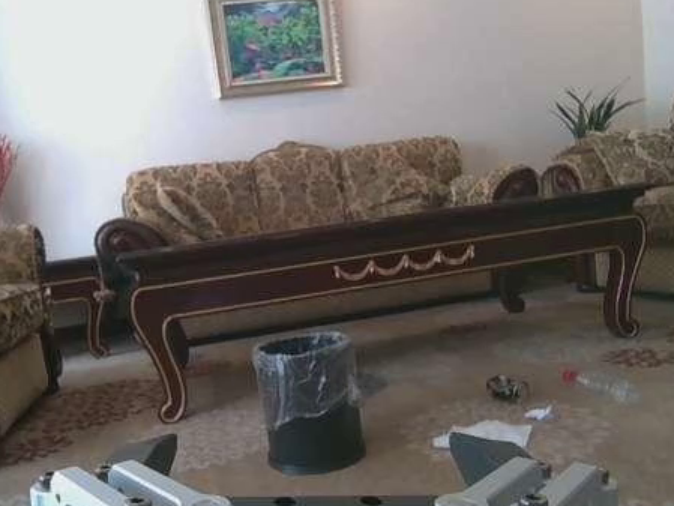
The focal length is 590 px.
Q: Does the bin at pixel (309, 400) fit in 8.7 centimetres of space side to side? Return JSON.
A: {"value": false}
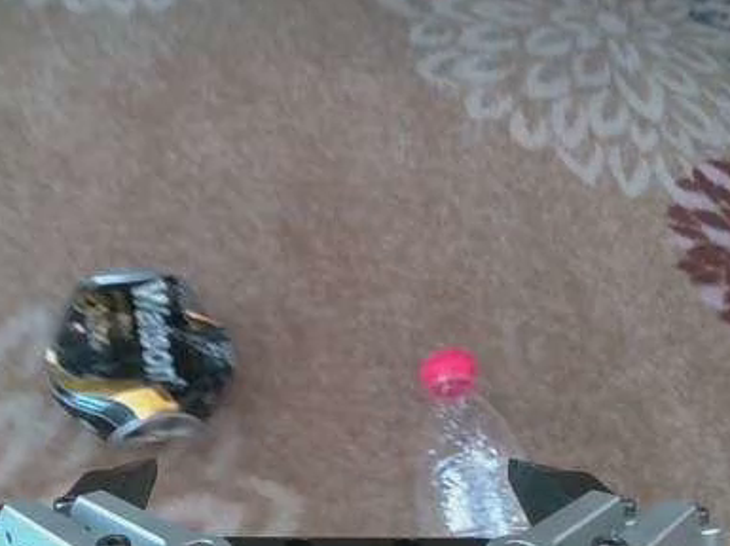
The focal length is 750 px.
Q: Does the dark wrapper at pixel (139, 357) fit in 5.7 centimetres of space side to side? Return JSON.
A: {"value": false}
